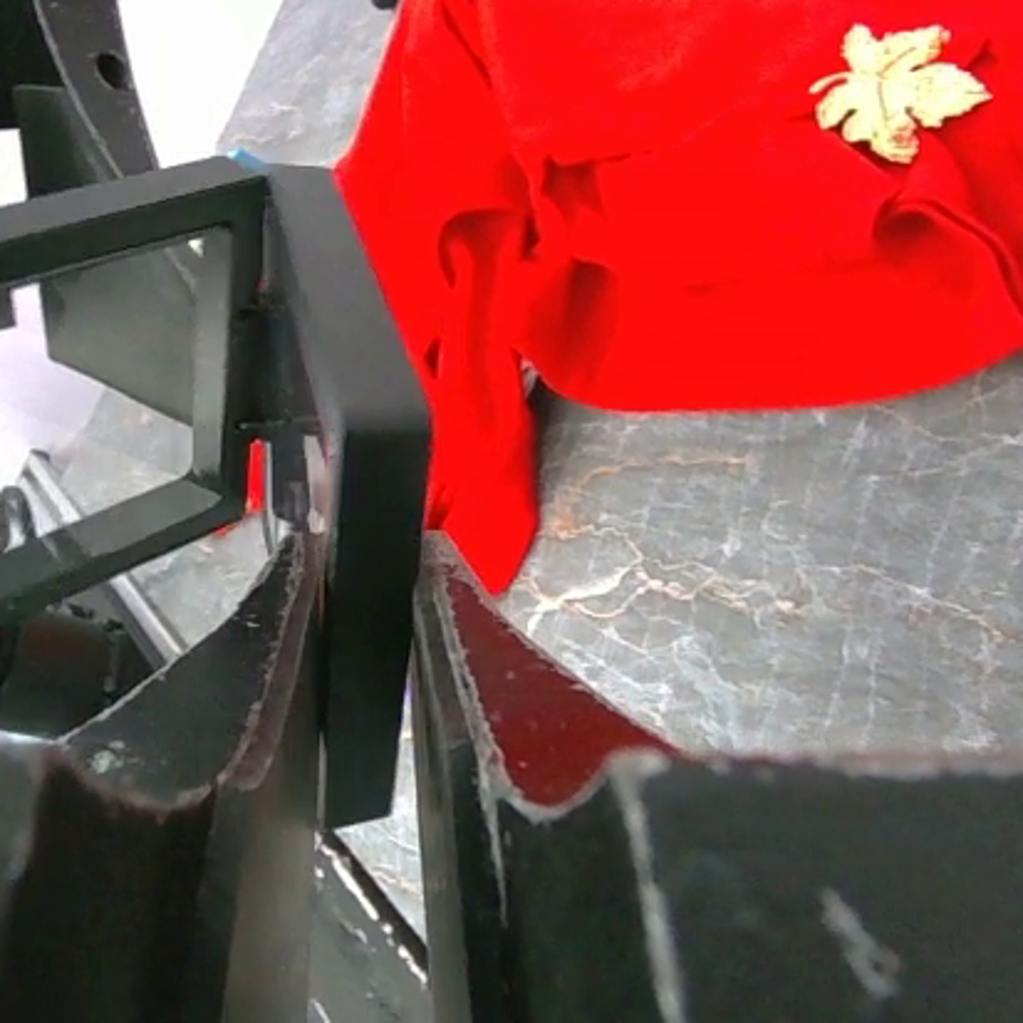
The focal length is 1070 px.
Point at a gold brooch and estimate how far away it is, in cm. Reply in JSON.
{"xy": [897, 92], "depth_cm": 28.0}
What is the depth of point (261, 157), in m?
0.663
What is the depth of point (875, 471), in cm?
26.6
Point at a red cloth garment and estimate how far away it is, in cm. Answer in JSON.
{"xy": [635, 236], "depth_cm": 32.3}
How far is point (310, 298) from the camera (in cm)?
12.8
